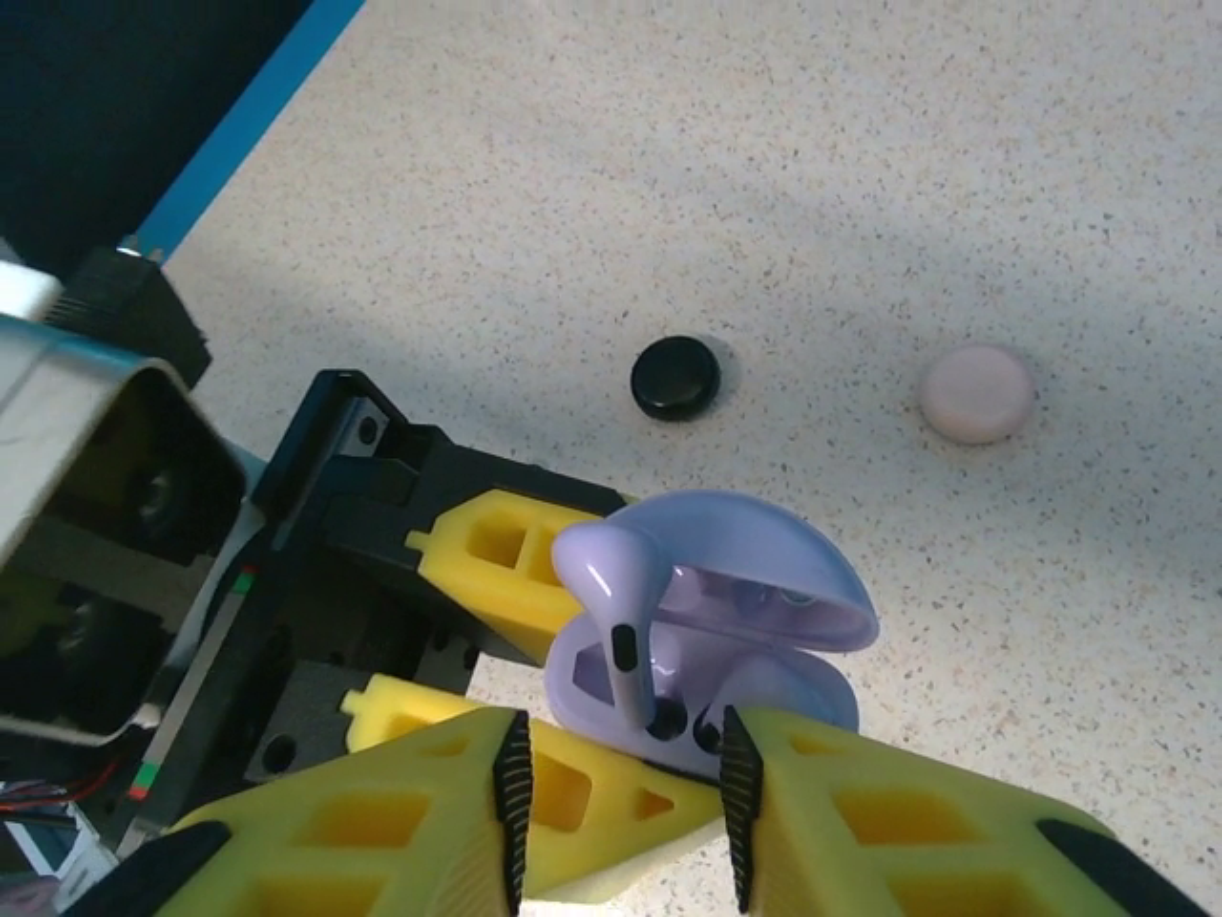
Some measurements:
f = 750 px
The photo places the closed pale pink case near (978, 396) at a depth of 34.8 cm.
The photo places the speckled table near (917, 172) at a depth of 41.8 cm.
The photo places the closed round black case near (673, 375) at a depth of 40.1 cm.
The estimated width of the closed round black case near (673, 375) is 4.8 cm.
